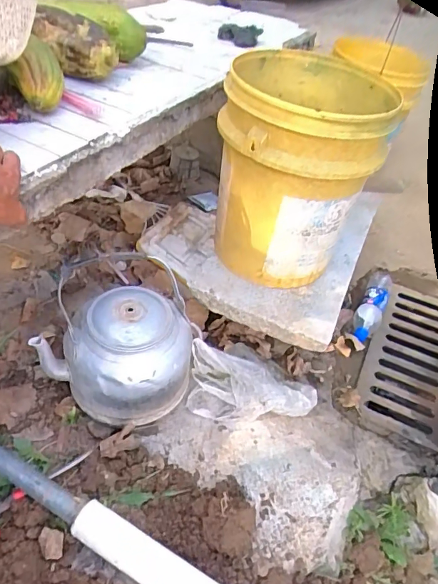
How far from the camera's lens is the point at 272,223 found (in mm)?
830

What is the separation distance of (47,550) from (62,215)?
32.21 inches

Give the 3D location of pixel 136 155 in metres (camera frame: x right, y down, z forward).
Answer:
(-0.148, -0.245, 0.794)

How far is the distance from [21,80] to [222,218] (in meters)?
0.443

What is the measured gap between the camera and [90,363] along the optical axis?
2.263 ft

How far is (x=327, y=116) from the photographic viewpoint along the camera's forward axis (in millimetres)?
649

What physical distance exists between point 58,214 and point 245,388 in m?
0.702

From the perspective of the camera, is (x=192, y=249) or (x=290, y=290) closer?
(x=290, y=290)

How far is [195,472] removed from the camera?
0.767 metres

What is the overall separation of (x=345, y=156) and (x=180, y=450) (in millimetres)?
578

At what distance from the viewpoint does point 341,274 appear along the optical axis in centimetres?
102.1

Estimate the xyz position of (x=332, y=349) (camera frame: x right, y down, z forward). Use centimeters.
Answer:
(28.8, 14.6, 112.3)

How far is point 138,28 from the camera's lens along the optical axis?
1.011 meters

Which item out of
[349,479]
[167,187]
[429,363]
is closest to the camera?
[349,479]

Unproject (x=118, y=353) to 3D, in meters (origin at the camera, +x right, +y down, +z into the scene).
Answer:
(-0.157, 0.096, 0.690)

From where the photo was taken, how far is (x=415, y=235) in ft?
5.587

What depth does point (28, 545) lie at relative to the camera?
2.076ft

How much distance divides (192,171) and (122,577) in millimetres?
1196

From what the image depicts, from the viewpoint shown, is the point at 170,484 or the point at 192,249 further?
the point at 192,249

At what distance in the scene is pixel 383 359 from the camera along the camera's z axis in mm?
1122

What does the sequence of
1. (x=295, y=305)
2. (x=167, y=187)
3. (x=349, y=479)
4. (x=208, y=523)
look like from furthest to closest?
(x=167, y=187), (x=295, y=305), (x=349, y=479), (x=208, y=523)

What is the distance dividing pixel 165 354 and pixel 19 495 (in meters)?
0.303

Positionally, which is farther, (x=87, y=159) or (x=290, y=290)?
(x=290, y=290)
